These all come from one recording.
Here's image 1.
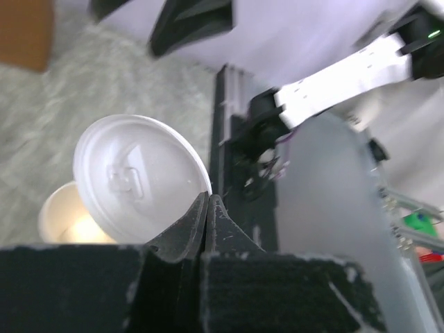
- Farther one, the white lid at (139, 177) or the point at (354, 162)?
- the point at (354, 162)
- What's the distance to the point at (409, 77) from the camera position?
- about 401 mm
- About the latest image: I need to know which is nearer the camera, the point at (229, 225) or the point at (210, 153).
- the point at (229, 225)
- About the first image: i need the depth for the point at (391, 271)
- about 633 mm
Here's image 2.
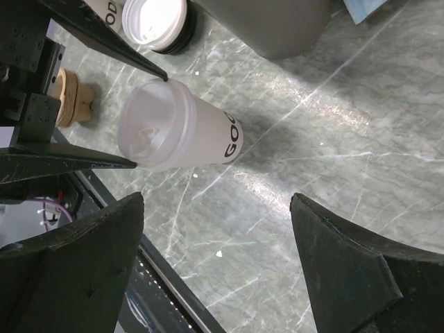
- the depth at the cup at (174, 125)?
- about 226 mm
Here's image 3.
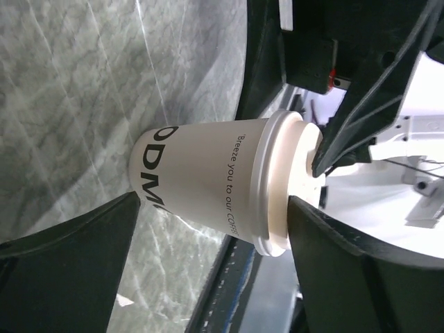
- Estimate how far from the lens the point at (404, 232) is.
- about 1274 mm
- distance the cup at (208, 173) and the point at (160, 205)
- about 53 mm
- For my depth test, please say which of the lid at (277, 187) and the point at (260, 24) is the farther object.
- the point at (260, 24)
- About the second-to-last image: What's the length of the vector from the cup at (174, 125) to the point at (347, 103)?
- about 167 mm
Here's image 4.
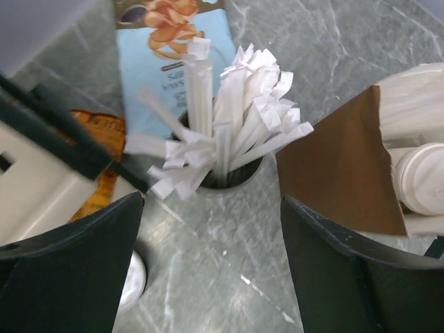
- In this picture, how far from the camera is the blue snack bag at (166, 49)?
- about 438 mm
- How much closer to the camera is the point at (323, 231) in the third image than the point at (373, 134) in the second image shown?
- 154 mm
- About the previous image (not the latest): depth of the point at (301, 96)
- about 580 mm
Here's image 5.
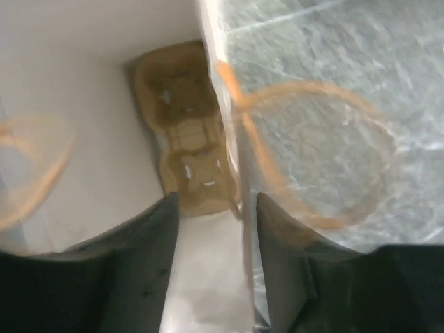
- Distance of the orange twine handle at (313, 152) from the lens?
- about 391 mm
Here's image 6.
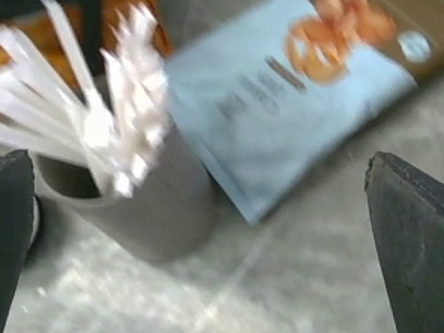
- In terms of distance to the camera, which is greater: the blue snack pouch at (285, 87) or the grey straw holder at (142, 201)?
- the blue snack pouch
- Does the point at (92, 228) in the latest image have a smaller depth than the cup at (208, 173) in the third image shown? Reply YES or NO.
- NO
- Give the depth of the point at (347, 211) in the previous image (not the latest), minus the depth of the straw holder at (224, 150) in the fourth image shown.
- 149 mm
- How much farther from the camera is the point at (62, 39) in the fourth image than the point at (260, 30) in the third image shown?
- 263 mm
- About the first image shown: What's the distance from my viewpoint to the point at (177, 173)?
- about 173 mm
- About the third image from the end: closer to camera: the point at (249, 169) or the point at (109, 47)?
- the point at (249, 169)
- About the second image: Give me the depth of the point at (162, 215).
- about 405 mm
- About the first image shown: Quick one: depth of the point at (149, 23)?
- about 650 mm
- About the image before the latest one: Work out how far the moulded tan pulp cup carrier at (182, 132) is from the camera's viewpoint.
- about 351 mm
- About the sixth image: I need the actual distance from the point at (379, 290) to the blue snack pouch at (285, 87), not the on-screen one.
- about 196 mm
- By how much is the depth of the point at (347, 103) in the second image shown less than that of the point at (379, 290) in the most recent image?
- 234 mm
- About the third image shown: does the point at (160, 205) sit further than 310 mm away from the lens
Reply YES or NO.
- NO
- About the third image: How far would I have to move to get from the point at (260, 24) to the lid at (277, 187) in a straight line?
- about 122 mm
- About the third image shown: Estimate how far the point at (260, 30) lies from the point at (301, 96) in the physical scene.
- about 420 mm
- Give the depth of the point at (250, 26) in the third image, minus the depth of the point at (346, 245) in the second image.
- 113 mm
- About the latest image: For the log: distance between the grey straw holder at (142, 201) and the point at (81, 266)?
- about 173 mm
